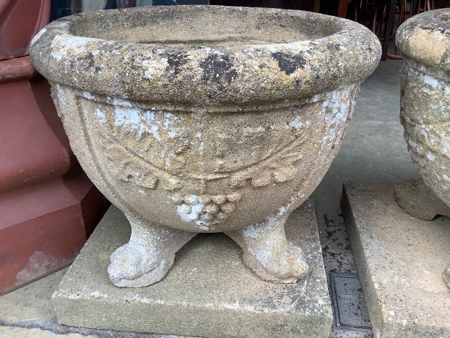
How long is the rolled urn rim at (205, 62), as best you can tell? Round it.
About 46cm.
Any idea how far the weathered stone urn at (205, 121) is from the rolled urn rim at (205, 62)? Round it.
About 8cm.
